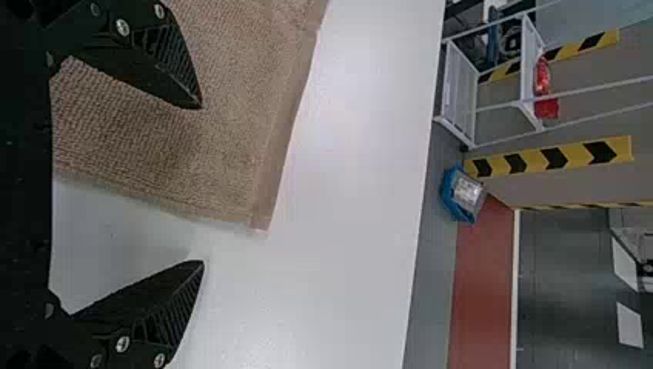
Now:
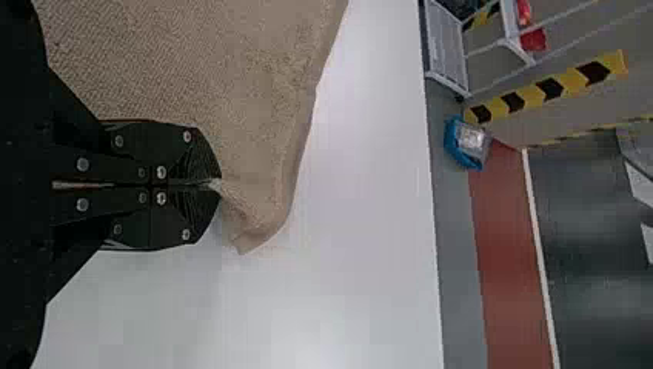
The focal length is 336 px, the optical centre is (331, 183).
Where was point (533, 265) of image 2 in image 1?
[506, 328]
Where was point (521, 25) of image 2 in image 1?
[537, 91]
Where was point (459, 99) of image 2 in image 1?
[463, 148]
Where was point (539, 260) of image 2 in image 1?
[513, 324]
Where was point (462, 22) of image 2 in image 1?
[480, 73]
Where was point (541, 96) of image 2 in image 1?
[544, 163]
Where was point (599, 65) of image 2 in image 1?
[606, 146]
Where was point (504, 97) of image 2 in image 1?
[507, 157]
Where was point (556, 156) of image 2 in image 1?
[547, 220]
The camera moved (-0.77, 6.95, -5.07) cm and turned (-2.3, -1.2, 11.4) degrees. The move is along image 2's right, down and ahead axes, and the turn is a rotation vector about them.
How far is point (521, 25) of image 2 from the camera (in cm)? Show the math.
Match in image 1: (537, 91)
Lens distortion: small
With the camera's turn undone = (537, 91) rotated by (2.3, 1.2, -11.4) degrees = (525, 34)
Disparity in y = 34 - 25 = 9 px, too small to triangulate
Estimated depth ≈ 166.2 cm
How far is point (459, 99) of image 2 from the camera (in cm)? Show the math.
Match in image 1: (463, 148)
Lens distortion: small
With the camera's turn undone = (463, 148) rotated by (2.3, 1.2, -11.4) degrees = (461, 107)
Disparity in y = 107 - 99 = 8 px, too small to triangulate
Estimated depth ≈ 211.8 cm
